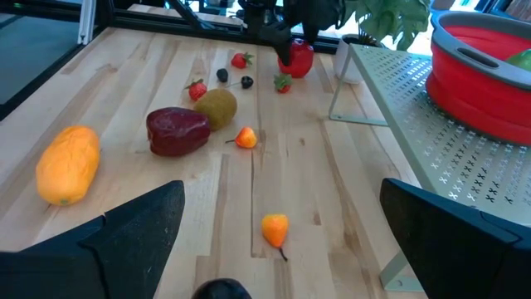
is the gripper right of the dark fruit @ (247, 81)
=> yes
How deep is the dark fruit @ (247, 81) relative to the fingertips, in the gripper's pointing direction? Report lengths in centimeters.
=> ~44.6 cm
